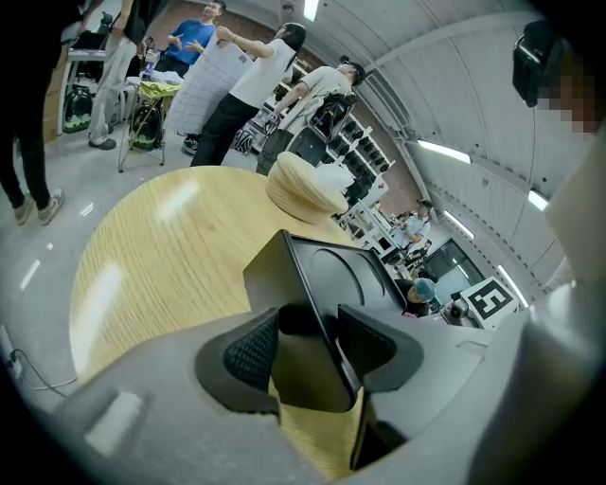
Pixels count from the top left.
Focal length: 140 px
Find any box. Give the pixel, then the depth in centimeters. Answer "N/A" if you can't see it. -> x=340, y=275, 12.8 cm
